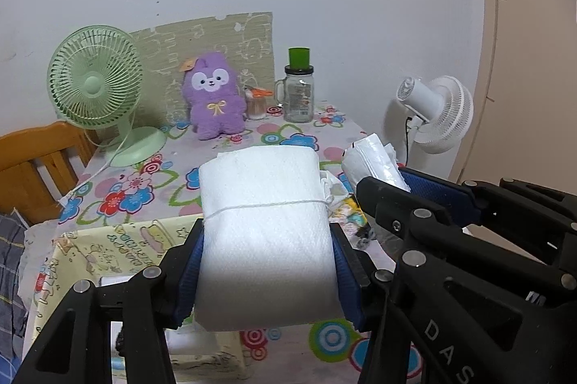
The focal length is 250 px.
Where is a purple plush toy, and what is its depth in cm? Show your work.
Pixel: (210, 92)
Edge pixels: (188, 103), (237, 88)
Size in the image = √((237 - 188)² + (103 - 88)²) = 51 px
True size ≈ 12.4 cm
Distance = focal length × true size / size in the image = 250 × 12.4 / 51 = 60.8 cm
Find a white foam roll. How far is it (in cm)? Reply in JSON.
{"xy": [266, 264], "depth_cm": 9.1}
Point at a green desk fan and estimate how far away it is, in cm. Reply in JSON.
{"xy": [95, 74], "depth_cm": 36.0}
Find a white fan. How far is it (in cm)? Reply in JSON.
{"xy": [442, 103], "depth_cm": 66.5}
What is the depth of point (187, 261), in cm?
8.3
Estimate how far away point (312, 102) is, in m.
0.614
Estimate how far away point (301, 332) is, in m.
0.222
